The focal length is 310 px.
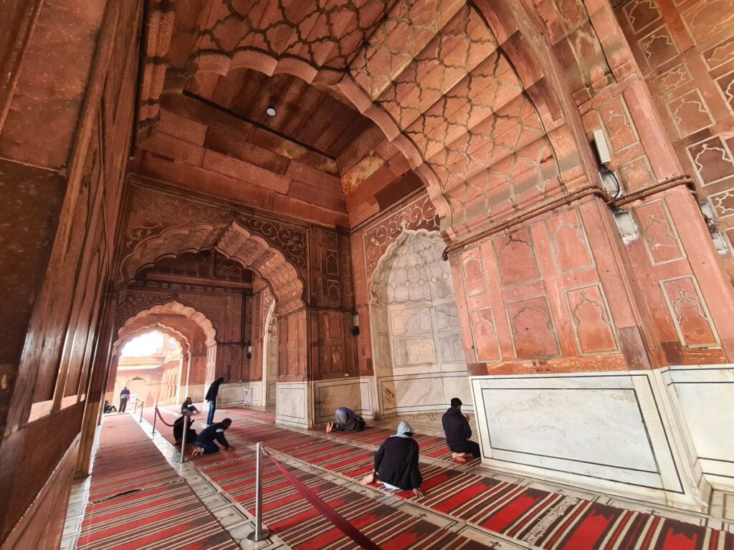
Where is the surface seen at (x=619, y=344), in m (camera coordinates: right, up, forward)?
(2.31, -0.64, 2.84)

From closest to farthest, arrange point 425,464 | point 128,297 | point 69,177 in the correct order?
1. point 69,177
2. point 425,464
3. point 128,297

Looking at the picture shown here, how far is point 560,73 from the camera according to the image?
378cm

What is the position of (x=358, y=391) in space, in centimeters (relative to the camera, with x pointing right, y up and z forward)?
(-19, -250, 668)

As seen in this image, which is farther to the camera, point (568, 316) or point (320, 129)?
point (320, 129)

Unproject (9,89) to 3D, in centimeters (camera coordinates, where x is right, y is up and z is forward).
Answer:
(-78, 40, 67)

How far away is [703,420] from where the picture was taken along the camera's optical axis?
2721mm

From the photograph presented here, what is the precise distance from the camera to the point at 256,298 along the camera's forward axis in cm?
1187

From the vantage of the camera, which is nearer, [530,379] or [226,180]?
[530,379]

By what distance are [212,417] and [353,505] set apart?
5.19 metres

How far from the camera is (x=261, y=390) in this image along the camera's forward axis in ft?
34.7

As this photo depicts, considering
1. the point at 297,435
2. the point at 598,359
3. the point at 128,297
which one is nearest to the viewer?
the point at 598,359

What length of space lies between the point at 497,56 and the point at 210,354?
1234cm

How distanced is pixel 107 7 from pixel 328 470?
13.4 feet

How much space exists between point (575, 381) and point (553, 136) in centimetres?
258

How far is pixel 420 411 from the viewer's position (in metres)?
6.89

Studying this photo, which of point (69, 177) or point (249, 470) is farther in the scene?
point (249, 470)

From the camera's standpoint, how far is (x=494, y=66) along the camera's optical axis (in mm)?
3355

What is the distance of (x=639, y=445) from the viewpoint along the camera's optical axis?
262 centimetres

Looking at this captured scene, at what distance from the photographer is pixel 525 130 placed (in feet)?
11.6

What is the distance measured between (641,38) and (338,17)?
396cm

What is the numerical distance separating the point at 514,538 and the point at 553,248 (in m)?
2.64

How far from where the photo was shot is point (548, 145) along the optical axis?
11.4 ft
